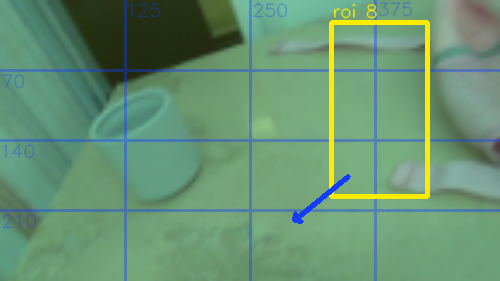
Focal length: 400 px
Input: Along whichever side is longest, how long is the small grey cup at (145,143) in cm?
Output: 9.6
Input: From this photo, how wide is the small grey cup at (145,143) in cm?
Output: 6.6
